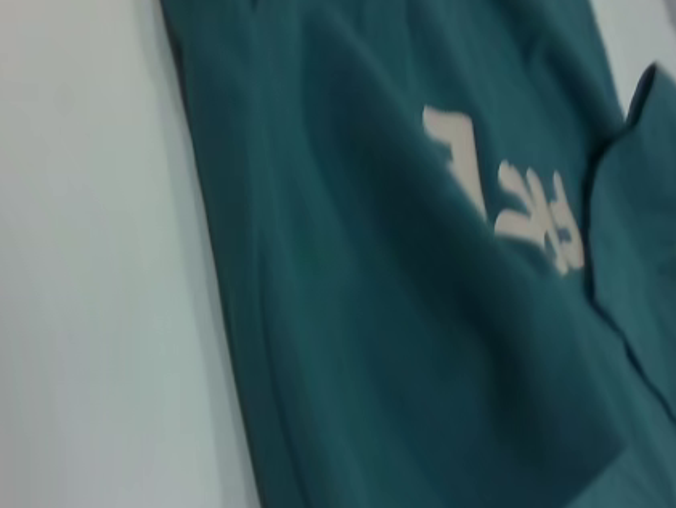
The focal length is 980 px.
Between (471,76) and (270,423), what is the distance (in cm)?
22.3

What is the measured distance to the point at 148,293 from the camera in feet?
0.666

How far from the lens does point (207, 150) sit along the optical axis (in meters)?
0.232

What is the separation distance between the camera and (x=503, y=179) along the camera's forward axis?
1.295ft

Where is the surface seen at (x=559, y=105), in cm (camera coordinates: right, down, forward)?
(10.8, -7.3, 49.6)

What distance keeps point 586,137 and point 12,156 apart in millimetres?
379

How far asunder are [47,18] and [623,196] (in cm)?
37.0

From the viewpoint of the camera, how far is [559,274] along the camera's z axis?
1.371 ft

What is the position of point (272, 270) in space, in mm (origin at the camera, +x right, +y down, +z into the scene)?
(-15, 4, 228)

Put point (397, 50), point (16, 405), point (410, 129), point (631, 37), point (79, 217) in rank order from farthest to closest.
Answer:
point (631, 37), point (397, 50), point (410, 129), point (79, 217), point (16, 405)

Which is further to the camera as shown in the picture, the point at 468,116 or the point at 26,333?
the point at 468,116

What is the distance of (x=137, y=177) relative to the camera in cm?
21.4

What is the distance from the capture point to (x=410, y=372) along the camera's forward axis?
257 millimetres

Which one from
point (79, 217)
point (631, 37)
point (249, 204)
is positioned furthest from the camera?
point (631, 37)

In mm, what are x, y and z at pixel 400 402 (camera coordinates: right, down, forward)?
(16, 38, 252)

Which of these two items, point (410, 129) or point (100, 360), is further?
point (410, 129)

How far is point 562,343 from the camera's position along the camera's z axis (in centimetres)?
26.5

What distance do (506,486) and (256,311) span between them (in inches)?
3.37

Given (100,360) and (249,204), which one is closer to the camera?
(100,360)

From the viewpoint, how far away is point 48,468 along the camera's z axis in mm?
165

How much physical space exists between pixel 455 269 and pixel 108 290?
4.25 inches

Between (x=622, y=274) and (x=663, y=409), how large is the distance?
6.8 cm

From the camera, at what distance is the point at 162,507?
0.185m
